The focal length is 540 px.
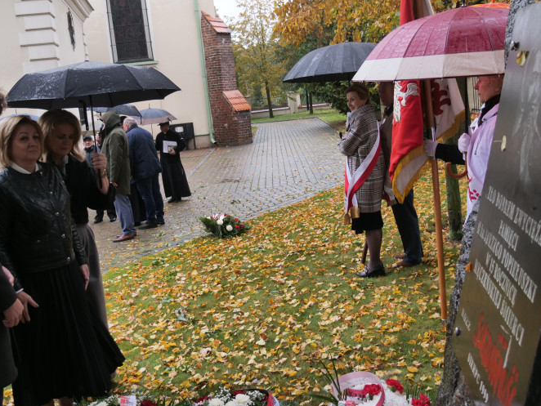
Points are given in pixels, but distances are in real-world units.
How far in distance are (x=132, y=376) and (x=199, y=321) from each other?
3.51 feet

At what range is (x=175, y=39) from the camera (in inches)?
833

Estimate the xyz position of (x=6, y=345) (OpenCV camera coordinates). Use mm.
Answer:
(-1288, 690, 2623)

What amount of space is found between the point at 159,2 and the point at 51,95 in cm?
1868

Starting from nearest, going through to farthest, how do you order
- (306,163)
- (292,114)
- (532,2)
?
1. (532,2)
2. (306,163)
3. (292,114)

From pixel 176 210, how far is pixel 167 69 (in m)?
11.9

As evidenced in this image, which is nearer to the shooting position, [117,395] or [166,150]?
[117,395]

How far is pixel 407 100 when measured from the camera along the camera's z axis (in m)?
4.21

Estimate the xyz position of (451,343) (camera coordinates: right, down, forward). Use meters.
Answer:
(0.77, 0.60, 2.34)

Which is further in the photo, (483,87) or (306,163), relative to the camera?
(306,163)

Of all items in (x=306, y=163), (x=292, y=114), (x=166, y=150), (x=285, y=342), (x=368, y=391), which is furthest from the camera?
(x=292, y=114)

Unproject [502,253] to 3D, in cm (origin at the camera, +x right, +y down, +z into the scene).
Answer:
(71, 15, 168)

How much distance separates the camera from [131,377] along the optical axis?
4338 millimetres

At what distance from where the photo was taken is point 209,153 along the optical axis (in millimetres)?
20292

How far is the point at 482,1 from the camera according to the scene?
7.40 metres

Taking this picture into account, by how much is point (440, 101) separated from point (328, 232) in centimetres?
361

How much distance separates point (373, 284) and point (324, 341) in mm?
1229

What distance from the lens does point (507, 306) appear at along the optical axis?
156 cm

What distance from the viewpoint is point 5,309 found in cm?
254

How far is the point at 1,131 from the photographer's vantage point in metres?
3.09

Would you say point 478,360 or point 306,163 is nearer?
point 478,360

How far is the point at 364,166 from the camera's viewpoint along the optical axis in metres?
5.29

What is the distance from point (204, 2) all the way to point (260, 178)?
10.9m
